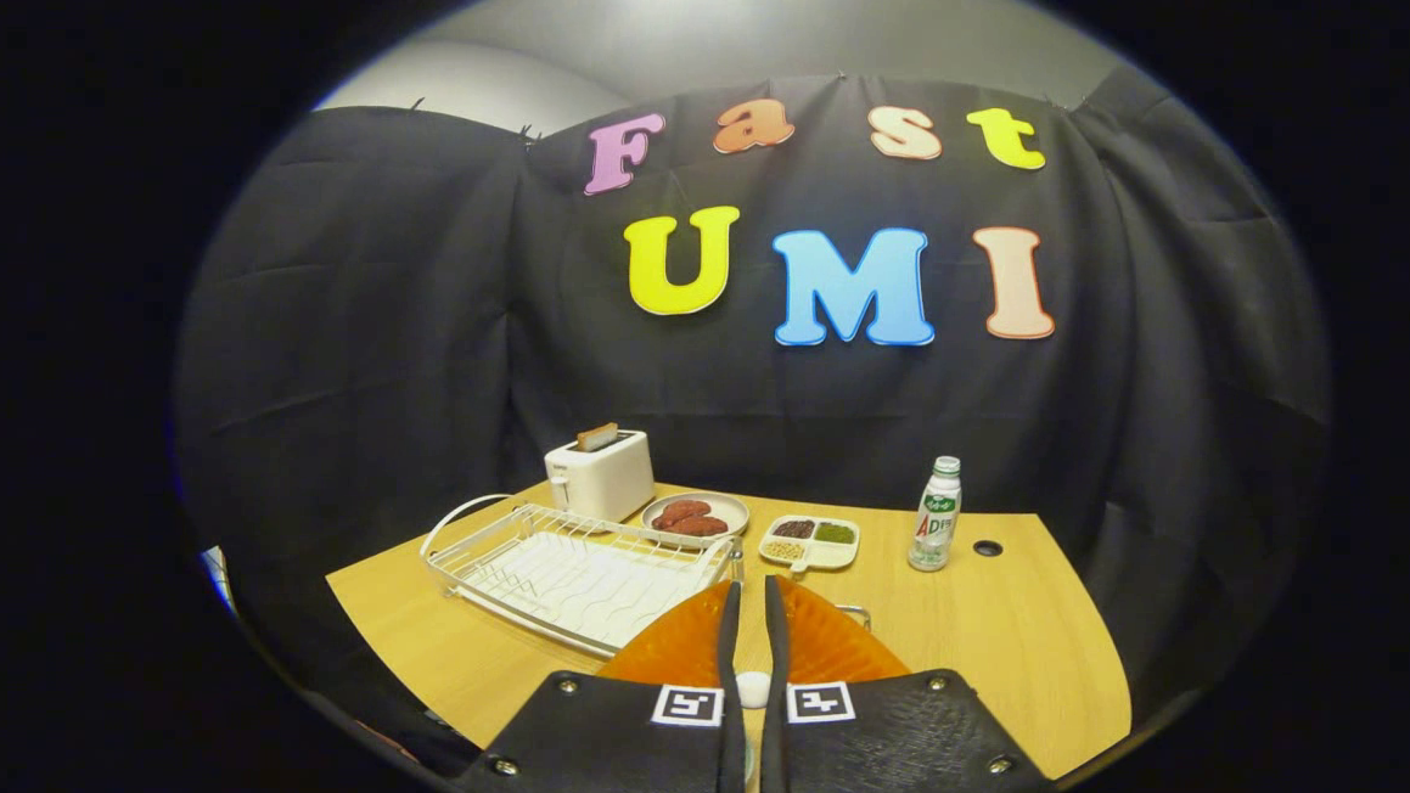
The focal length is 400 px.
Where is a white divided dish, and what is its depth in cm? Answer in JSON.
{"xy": [810, 541], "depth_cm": 62.4}
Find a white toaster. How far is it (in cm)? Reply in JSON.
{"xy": [599, 473], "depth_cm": 63.9}
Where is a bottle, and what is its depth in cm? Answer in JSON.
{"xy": [936, 515], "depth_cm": 50.5}
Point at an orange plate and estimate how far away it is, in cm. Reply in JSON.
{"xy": [680, 646], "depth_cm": 9.0}
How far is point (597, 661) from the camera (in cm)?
33.7
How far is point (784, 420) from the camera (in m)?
0.88
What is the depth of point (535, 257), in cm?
87.8
